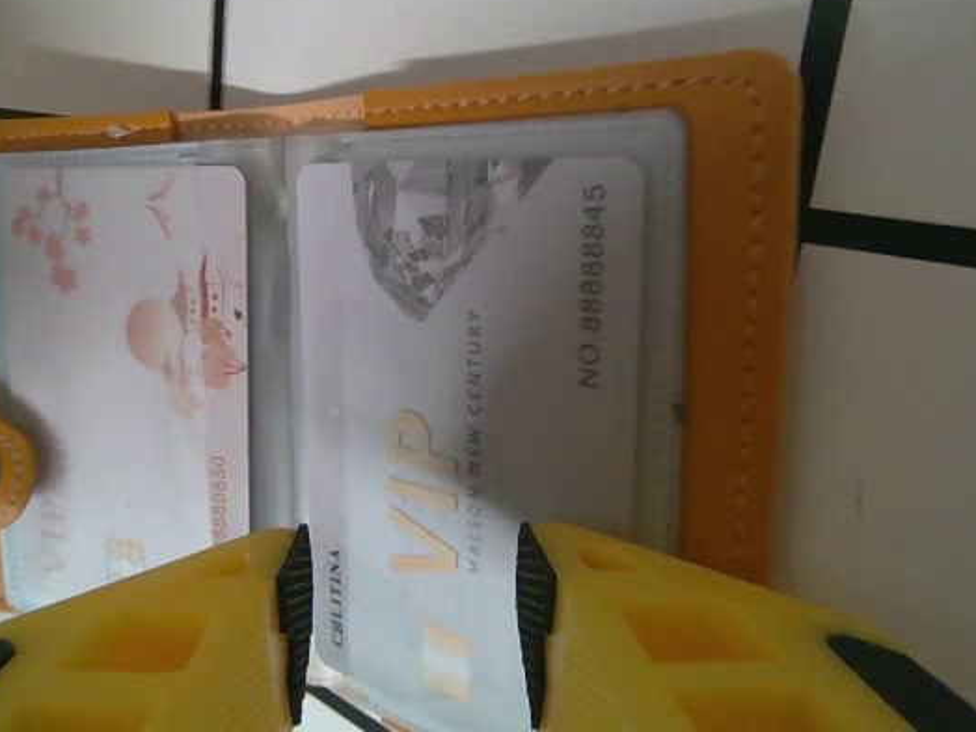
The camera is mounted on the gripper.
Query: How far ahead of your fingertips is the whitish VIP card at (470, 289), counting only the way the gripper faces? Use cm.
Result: Around 1.9cm
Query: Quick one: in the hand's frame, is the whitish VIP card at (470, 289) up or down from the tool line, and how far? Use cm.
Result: Up: 2.9cm
